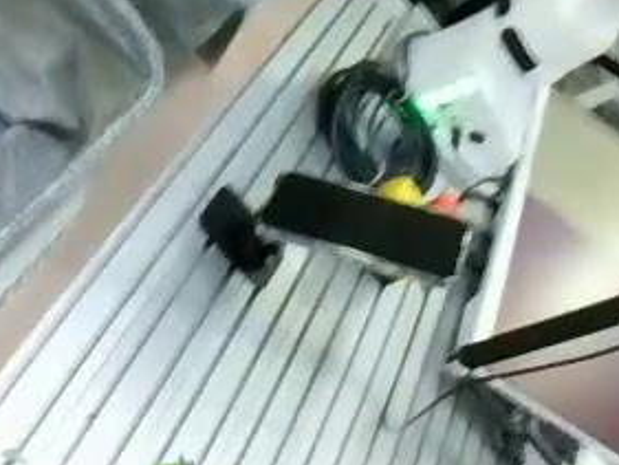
Prompt: Depth check: is the surface at (529,388) in front of the surface at (18,245) from the camera's point of view? (yes/no)
Response: no

Prompt: Is the surface at (609,212) more in the foreground than the surface at (576,459)? (yes/no)
Response: no

Prompt: what is the distance from camera to the surface at (305,27) minus the distance to the surface at (75,197)
In centimeters, please.
Response: ~54.0 cm

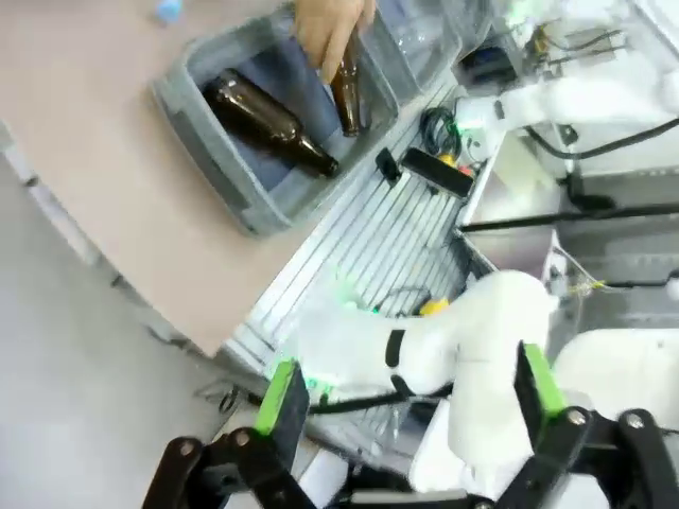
Prompt: Depth check: is the surface at (216,312) in front of the surface at (97,368) from the camera's point of view? (yes/no)
Response: yes

Prompt: Is the surface at (629,157) more in the foreground than the surface at (515,110)? (yes/no)
Response: no

Prompt: what is the distance from camera to the surface at (612,241) minus the distance to the surface at (152,52)
In centimeters, please.
Response: ~257.1 cm

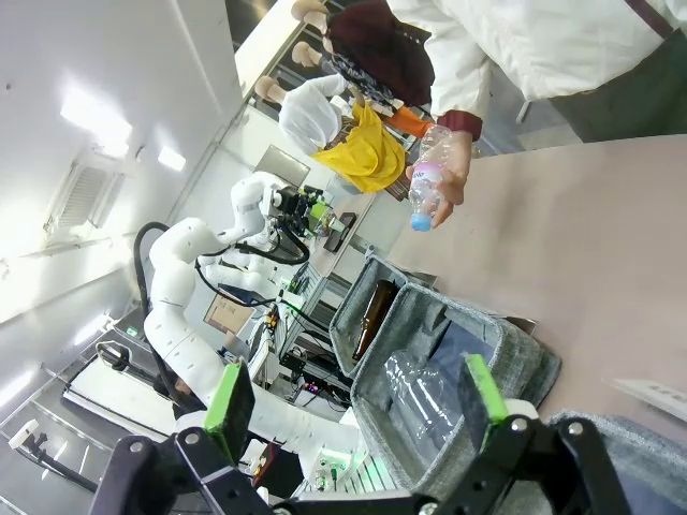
Prompt: Depth check: is the surface at (324,82) in front of the surface at (645,300) from the camera's point of view? (yes/no)
Response: no

Prompt: Is the surface at (313,82) more in the foreground than the surface at (265,144)? (yes/no)
Response: yes

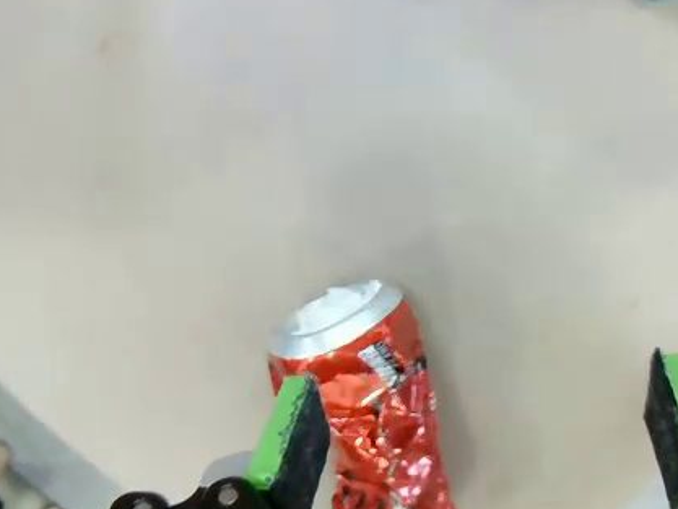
Prompt: Depth check: is the surface at (33,431) in front of the surface at (604,275) from the camera's point of view? (yes/no)
Response: no

